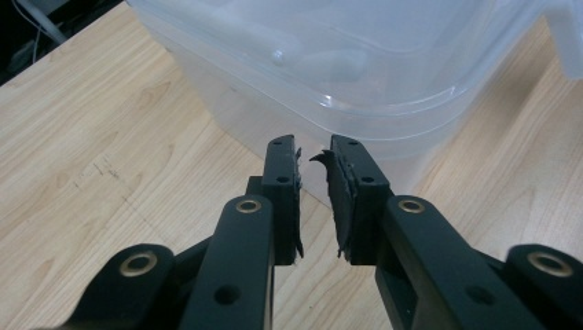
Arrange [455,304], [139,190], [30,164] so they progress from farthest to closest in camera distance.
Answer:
[30,164], [139,190], [455,304]

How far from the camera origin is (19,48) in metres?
1.547

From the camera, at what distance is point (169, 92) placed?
11.03 inches

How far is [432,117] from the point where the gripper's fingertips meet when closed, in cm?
4.4

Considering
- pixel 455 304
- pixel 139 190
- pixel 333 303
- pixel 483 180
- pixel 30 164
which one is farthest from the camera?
pixel 30 164

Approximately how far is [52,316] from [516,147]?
32.0 cm

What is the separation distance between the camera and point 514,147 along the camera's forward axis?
195 millimetres

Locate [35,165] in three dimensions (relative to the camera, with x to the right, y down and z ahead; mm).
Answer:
(-227, 0, 261)

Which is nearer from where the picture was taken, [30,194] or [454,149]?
[454,149]

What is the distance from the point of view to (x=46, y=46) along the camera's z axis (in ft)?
4.926

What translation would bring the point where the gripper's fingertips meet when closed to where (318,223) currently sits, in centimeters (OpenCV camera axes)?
(0.7, 3.5, 8.0)

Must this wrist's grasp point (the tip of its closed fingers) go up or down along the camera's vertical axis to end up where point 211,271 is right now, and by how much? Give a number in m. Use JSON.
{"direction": "down", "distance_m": 0.018}

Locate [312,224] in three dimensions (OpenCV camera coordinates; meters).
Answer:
(0.014, 0.038, 0.192)

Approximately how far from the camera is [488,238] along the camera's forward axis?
170 mm

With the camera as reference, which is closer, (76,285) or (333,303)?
(333,303)

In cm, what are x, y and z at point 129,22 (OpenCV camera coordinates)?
(-19.2, -17.0, 35.2)

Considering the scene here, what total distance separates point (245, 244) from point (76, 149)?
0.273 metres

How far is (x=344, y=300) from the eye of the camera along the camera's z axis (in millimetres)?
167

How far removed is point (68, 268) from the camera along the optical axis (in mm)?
206

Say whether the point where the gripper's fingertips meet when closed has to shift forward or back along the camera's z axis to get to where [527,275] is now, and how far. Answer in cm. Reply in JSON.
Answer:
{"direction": "back", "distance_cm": 5.7}

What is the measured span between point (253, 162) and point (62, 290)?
0.154 meters

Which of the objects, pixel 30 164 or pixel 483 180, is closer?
pixel 483 180

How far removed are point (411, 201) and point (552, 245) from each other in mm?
148

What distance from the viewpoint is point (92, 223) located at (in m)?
0.221

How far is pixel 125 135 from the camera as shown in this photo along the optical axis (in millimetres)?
261

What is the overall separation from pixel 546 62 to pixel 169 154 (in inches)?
11.86

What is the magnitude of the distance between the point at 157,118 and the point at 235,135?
0.286 ft
